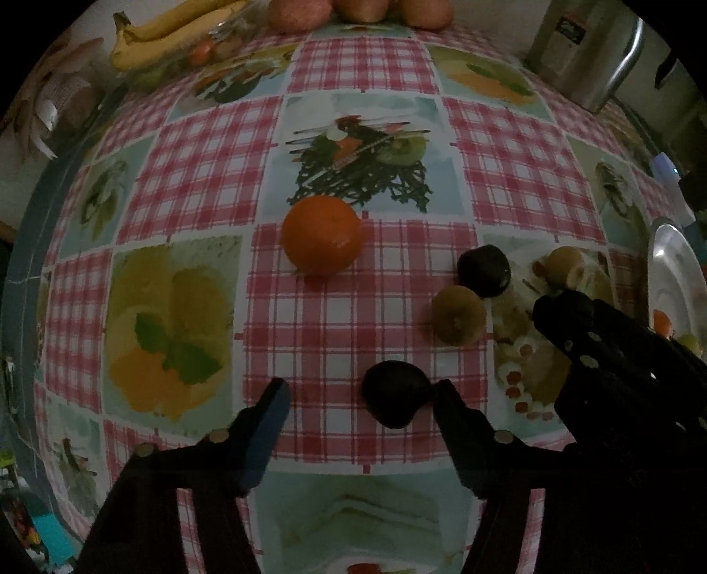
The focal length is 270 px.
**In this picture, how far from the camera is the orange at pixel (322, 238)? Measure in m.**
0.109 meters.

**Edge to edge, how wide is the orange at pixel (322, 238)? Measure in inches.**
1.4 inches.

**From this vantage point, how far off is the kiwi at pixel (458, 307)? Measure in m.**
0.110 meters.

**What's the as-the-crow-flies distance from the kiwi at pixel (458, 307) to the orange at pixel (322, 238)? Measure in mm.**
64 millimeters.

